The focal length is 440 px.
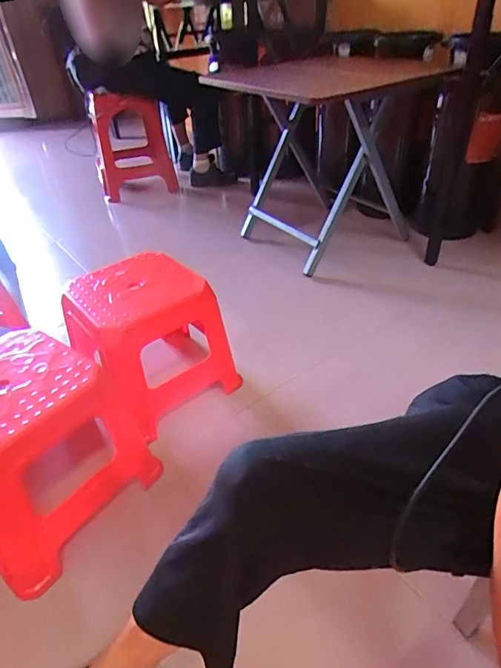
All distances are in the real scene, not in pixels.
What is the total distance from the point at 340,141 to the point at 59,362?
1596 millimetres

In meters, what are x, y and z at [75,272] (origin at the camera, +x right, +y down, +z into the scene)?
(-0.795, -0.277, 2.018)

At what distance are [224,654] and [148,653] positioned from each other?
0.103m

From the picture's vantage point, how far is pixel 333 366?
1.077m

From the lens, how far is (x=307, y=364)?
42.22 inches

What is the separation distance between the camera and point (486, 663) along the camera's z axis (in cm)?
58.1

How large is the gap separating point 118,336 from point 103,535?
0.371 m

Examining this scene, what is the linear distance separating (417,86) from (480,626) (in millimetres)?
1366

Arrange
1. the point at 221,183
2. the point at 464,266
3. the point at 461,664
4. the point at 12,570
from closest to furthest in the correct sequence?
the point at 461,664
the point at 12,570
the point at 464,266
the point at 221,183

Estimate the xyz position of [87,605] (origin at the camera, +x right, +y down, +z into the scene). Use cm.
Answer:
(-28.4, 47.4, 77.6)

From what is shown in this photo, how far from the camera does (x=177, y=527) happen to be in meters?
0.891

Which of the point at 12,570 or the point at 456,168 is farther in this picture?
the point at 456,168

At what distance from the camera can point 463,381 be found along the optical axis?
0.433 metres

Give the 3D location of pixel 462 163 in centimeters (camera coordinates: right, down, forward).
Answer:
(68.1, -54.9, 143.1)

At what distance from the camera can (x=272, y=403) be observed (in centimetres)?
103.7

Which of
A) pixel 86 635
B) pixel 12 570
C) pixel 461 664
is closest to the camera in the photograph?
pixel 461 664

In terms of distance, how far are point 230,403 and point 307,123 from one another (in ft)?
3.719

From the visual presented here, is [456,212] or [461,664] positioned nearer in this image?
[461,664]

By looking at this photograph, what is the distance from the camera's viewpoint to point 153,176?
2.162m

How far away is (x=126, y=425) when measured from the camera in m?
0.775

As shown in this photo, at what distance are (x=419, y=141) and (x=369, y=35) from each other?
20.64 inches

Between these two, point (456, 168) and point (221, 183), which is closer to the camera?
point (456, 168)

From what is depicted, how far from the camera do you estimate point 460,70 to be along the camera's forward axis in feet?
3.900
